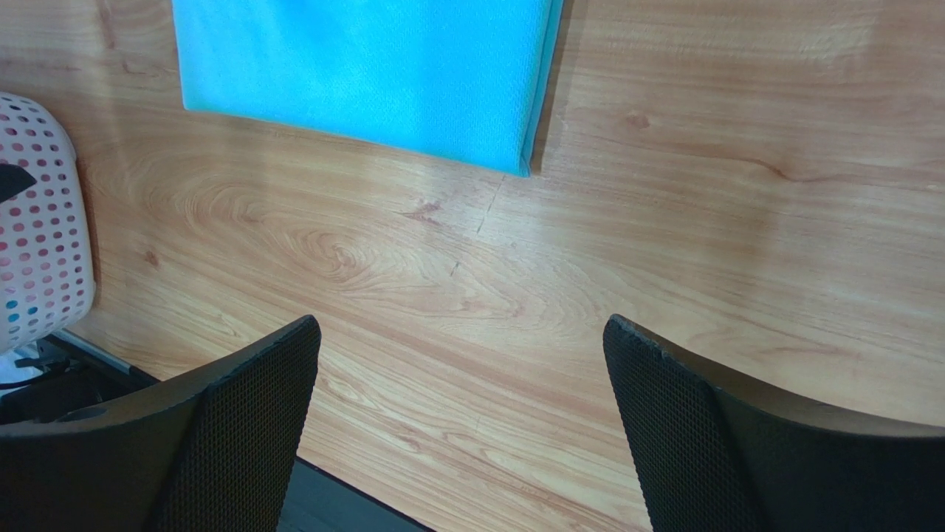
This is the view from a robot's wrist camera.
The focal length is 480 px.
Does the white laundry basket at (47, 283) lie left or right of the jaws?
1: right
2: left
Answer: 2
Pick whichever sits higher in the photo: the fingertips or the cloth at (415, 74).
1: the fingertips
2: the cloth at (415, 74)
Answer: 2
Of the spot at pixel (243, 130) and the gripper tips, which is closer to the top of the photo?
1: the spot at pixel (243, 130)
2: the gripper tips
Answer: 1
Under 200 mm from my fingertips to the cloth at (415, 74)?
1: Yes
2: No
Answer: 1
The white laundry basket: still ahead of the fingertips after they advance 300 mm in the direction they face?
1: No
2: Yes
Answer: 1
